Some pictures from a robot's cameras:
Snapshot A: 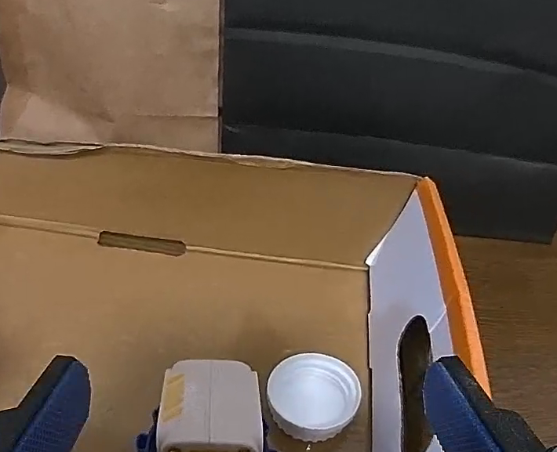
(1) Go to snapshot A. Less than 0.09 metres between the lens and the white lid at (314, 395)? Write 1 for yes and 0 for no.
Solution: 0
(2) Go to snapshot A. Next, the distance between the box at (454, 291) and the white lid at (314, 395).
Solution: 0.072 metres
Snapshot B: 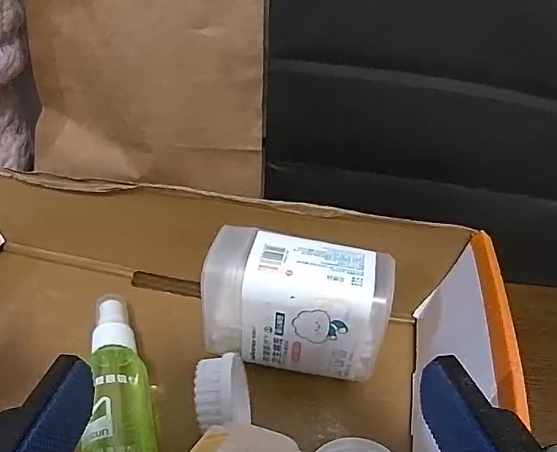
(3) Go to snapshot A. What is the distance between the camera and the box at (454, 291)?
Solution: 0.177 metres
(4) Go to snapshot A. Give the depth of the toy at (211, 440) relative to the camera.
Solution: 0.132 metres
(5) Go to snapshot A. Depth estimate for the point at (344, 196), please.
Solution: 0.258 metres
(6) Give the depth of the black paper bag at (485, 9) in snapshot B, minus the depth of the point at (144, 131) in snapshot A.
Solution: -0.121 metres
